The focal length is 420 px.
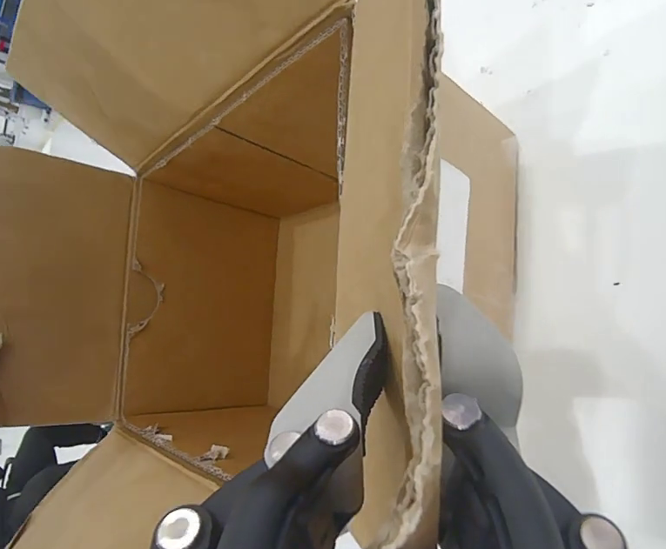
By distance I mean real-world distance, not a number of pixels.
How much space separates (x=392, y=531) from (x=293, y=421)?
3.1cm

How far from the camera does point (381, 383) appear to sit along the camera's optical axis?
0.372 ft

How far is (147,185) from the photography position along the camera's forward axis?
0.421m

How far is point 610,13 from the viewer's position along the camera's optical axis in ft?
0.836

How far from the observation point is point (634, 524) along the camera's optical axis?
7.75 inches

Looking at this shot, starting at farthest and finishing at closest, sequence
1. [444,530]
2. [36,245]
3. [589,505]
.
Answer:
[36,245] > [589,505] > [444,530]

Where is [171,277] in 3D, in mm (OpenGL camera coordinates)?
(-156, -4, -432)

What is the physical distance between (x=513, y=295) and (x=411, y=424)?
211 millimetres

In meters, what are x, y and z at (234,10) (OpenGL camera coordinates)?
(-0.051, 0.135, -0.234)

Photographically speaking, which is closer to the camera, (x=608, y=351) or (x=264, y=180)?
(x=608, y=351)

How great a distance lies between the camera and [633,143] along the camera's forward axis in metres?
0.233

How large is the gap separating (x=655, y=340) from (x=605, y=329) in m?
0.029

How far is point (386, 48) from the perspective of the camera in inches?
5.06

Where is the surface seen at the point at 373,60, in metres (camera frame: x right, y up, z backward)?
(0.012, 0.070, -0.142)

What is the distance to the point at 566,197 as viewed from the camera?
261mm

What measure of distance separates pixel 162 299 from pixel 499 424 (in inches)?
15.34

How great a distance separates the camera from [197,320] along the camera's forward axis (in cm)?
44.3

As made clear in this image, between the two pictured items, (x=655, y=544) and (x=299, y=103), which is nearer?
(x=655, y=544)

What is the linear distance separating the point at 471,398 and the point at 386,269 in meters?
0.045

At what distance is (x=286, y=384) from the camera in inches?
17.81

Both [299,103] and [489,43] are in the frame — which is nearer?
[299,103]

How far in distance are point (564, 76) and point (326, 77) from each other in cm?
16.5

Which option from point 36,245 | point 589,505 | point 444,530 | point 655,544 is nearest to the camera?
point 444,530
